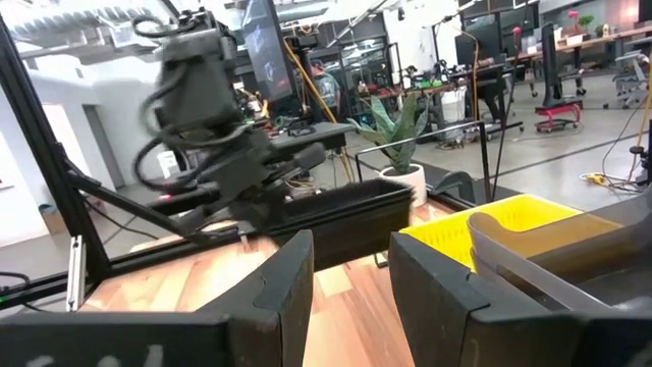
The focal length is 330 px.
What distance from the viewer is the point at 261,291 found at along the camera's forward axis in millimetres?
65

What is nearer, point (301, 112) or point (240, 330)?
point (240, 330)

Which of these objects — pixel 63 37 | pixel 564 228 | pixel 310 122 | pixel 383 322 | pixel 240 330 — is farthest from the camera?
pixel 63 37

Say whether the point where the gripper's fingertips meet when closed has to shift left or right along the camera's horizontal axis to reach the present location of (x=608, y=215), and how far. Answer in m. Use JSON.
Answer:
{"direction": "right", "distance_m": 0.203}

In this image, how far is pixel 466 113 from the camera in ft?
12.872

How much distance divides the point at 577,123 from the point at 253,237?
454.3 cm

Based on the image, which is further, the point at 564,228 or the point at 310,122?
the point at 310,122

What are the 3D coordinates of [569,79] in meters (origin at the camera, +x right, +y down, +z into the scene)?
(3.468, -1.489, 4.607)

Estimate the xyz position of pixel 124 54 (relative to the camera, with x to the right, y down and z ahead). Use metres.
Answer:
(-2.681, -1.745, 4.388)

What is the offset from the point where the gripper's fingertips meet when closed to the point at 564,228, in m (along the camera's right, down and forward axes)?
(0.166, 0.014, 0.130)

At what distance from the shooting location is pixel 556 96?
3.769 m

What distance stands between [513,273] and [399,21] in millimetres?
4940

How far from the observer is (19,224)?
3.685m

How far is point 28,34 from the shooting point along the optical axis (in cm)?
375.8

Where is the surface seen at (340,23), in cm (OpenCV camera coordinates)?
(22.6, -222.0, 454.4)

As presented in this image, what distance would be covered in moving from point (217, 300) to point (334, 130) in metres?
1.087

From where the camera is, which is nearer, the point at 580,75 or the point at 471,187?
the point at 471,187

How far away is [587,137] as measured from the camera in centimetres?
348.2

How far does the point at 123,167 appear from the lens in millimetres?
4603

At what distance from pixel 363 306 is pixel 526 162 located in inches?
131.48

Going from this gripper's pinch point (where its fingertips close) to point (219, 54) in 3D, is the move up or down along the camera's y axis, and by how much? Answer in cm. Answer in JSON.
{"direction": "up", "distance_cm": 14.0}

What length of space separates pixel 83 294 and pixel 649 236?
2.632ft

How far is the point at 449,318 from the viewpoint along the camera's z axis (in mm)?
67

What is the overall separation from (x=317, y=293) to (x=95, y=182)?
0.513 metres

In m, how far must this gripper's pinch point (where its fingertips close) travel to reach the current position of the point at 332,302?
0.361

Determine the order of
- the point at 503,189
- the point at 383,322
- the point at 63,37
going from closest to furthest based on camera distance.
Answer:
the point at 383,322, the point at 503,189, the point at 63,37

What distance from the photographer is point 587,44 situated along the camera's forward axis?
4399 millimetres
